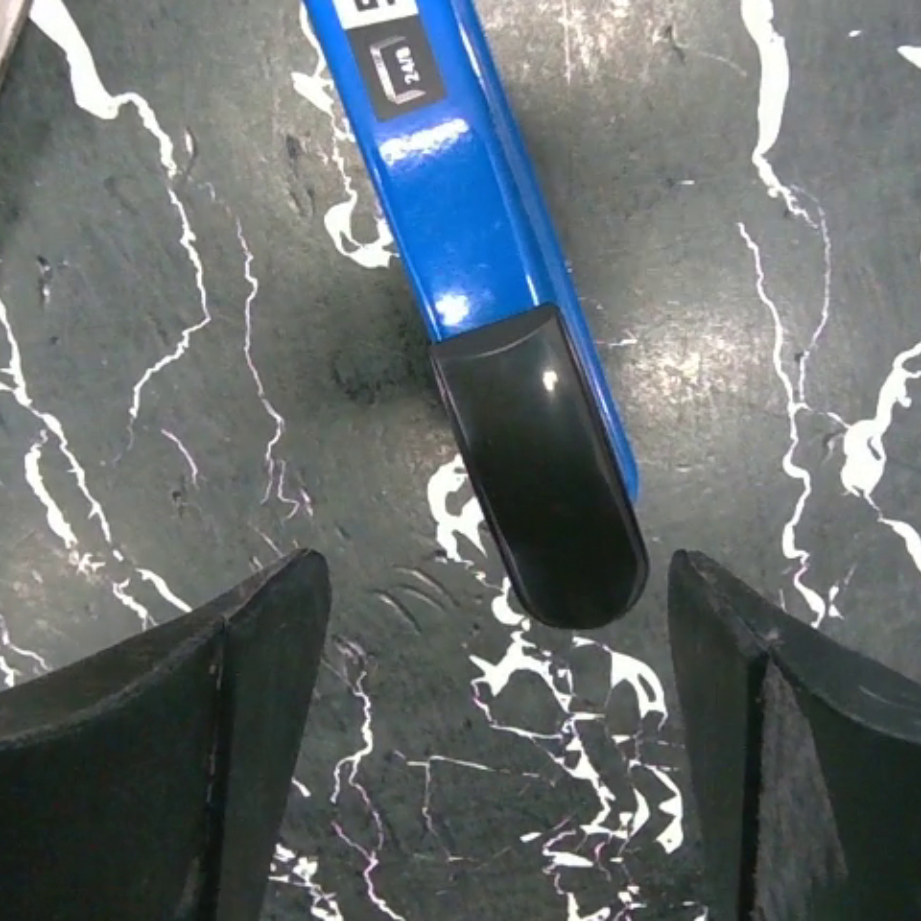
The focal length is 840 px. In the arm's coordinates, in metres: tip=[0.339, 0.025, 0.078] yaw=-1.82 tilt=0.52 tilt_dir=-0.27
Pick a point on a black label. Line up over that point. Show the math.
Black label: at (405, 79)
Where the gripper would land: (493, 561)
Error right in the picture ≈ -0.013 m
Error up in the picture ≈ 0.081 m
Picture right, in the arm's axes = (cos(yaw), sin(yaw)) = (cos(-1.82), sin(-1.82)) = (-0.247, -0.969)
Picture up, in the arm's axes = (-sin(yaw), cos(yaw)) = (0.969, -0.247)
Move = error right × picture right + error up × picture up = -0.013 × (-0.247, -0.969) + 0.081 × (0.969, -0.247) = (0.082, -0.007) m
New position = tip + move = (0.339, 0.025) + (0.082, -0.007) = (0.421, 0.018) m
Distance to move = √(0.082² + (-0.007)²) = 0.082 m
Already lined up (within 0.02 m)? 0.082 ≥ 0.02, so no
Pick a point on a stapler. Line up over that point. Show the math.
Stapler: at (490, 213)
Where the gripper would land: (493, 561)
Error right in the picture ≈ 0.000 m
Error up in the picture ≈ 0.060 m
Picture right, in the arm's axes = (cos(yaw), sin(yaw)) = (cos(-1.82), sin(-1.82)) = (-0.247, -0.969)
Picture up, in the arm's axes = (-sin(yaw), cos(yaw)) = (0.969, -0.247)
Move = error right × picture right + error up × picture up = 0.000 × (-0.247, -0.969) + 0.060 × (0.969, -0.247) = (0.058, -0.015) m
New position = tip + move = (0.339, 0.025) + (0.058, -0.015) = (0.397, 0.010) m
Distance to move = √(0.058² + (-0.015)²) = 0.060 m
Already lined up (within 0.02 m)? 0.060 ≥ 0.02, so no
